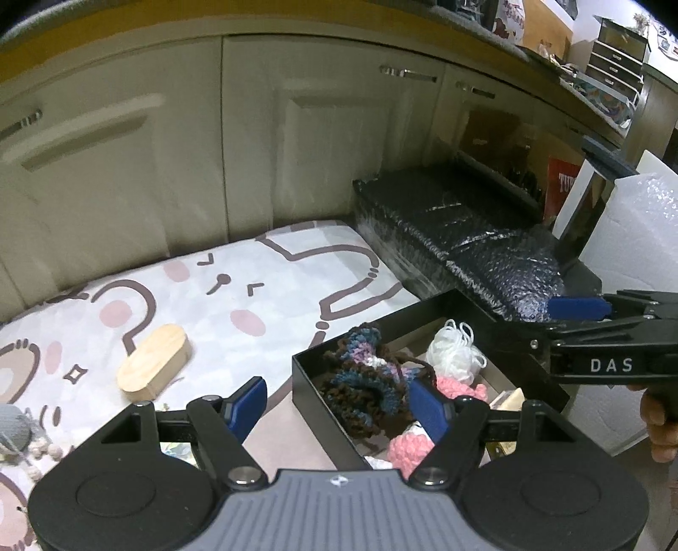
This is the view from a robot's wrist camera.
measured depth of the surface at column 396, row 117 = 0.415 meters
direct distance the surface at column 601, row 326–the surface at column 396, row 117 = 0.432 meters
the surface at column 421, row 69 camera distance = 0.362 meters
